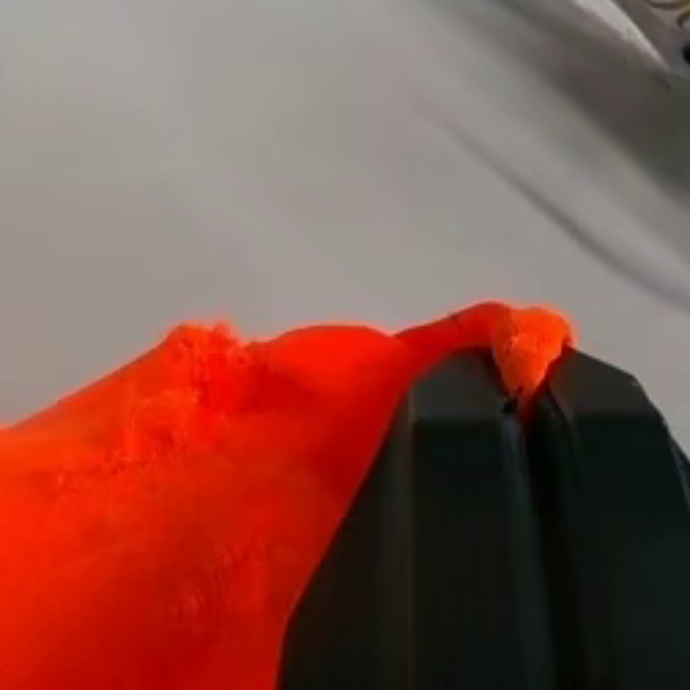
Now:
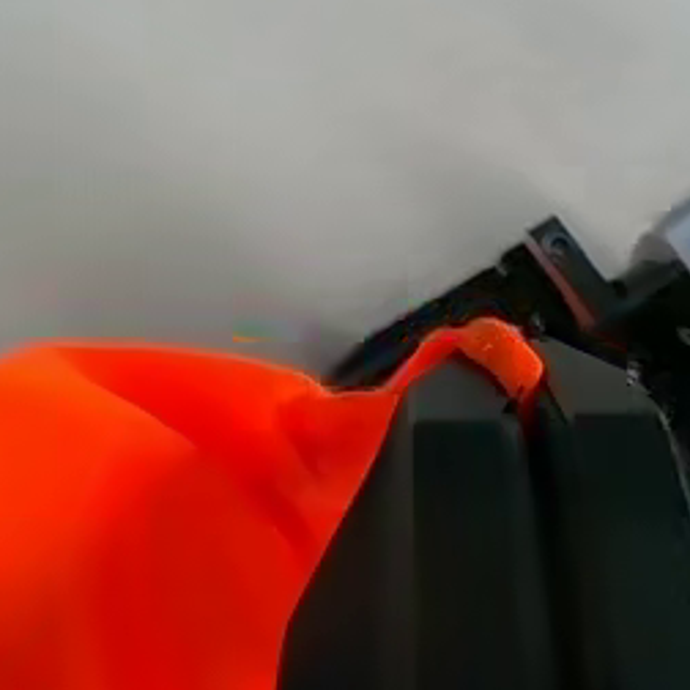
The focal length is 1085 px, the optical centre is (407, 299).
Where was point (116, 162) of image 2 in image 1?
out of view
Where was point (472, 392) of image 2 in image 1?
on the gripper
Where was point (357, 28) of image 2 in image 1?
[203, 121]
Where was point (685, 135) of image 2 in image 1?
[582, 198]
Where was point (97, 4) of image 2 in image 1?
out of view
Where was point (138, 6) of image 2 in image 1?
out of view
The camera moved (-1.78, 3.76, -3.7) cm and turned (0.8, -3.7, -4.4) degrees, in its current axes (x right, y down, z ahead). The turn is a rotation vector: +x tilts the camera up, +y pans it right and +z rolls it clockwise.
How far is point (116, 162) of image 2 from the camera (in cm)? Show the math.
Same point in image 1: out of view, so can't triangulate
Depth by eye ~ 26.6 cm
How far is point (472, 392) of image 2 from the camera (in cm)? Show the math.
Same point in image 1: it moves with the camera, so can't triangulate
Depth by eye ~ 8.4 cm
